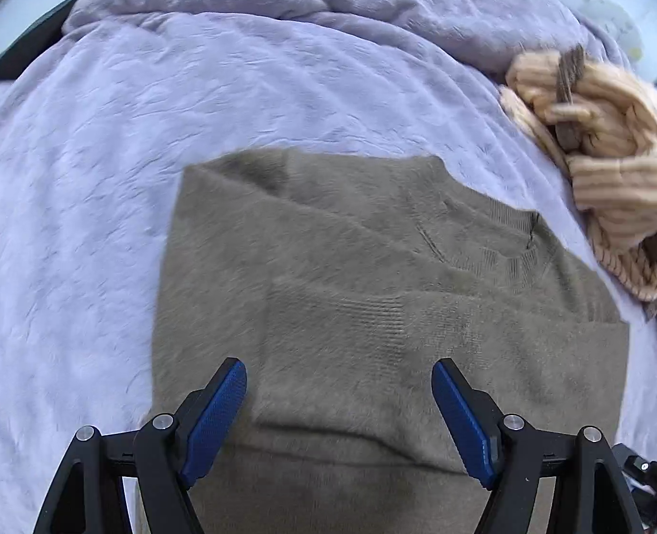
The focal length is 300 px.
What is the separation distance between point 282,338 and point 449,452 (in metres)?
0.13

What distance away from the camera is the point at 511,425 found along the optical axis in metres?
0.07

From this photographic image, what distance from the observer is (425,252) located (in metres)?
0.20

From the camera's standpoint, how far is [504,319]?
19.0 cm

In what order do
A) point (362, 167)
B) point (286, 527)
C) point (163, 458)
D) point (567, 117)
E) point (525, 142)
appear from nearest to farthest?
point (163, 458)
point (286, 527)
point (362, 167)
point (567, 117)
point (525, 142)

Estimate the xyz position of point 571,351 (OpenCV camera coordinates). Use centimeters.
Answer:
(21.6, 7.2, 18.9)

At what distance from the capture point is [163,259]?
165 millimetres

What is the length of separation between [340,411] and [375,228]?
0.11m

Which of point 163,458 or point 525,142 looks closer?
point 163,458

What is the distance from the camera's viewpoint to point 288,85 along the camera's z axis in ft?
0.77

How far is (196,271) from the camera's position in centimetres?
16.2

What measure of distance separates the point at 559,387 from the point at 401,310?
16.1 cm

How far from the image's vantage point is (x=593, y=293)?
0.22 meters

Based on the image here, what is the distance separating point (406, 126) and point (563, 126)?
0.752 feet

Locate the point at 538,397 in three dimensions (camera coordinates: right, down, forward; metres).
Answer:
(0.162, 0.099, 0.169)

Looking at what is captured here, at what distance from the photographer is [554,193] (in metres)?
0.26

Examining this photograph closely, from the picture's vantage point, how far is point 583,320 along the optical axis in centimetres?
21.1

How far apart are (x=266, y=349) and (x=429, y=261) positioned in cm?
12.1

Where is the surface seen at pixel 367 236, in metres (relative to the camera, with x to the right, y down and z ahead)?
(0.025, -0.019, 0.186)

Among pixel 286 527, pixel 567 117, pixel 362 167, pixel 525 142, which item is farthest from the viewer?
pixel 525 142

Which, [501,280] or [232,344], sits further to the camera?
[501,280]

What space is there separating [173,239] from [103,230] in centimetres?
6.5

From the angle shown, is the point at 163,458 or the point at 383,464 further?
the point at 383,464
